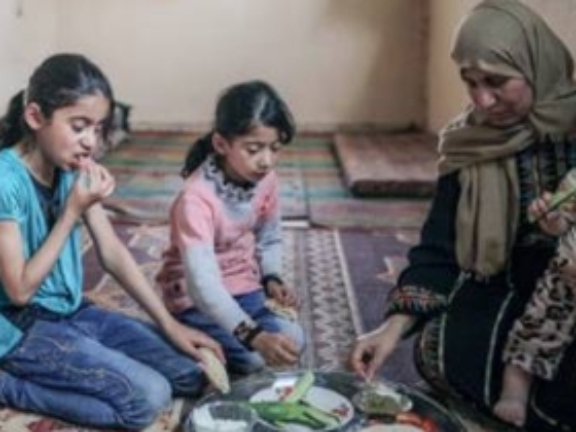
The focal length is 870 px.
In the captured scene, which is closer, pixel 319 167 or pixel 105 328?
pixel 105 328

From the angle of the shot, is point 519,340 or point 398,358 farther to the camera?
point 398,358

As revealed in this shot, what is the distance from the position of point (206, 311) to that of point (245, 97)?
1.64ft

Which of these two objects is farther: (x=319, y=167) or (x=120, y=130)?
(x=120, y=130)

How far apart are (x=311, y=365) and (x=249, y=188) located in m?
0.48

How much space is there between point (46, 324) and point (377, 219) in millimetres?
2226

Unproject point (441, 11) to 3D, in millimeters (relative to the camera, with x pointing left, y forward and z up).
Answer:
(-1110, 6421, 1493)

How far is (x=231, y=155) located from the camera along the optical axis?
6.76 ft

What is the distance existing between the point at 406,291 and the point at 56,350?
76cm

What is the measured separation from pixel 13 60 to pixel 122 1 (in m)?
1.35

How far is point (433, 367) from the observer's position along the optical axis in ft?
6.58

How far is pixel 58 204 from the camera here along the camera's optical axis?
1.96 meters

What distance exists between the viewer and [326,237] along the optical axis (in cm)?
364

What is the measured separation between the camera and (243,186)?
215cm

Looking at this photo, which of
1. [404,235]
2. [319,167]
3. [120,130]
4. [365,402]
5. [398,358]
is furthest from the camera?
[120,130]

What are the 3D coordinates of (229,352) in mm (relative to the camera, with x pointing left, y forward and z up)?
(144, 2139, -329)

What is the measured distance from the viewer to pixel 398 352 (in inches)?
93.3

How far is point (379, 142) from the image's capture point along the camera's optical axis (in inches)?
242

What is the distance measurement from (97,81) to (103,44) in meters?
5.64

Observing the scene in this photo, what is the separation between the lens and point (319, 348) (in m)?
2.39

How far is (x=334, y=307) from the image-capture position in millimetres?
2745

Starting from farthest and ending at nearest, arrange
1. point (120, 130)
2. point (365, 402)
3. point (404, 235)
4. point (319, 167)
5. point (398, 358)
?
point (120, 130)
point (319, 167)
point (404, 235)
point (398, 358)
point (365, 402)

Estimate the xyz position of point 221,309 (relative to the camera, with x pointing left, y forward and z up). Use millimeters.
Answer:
(155, 2015, -213)
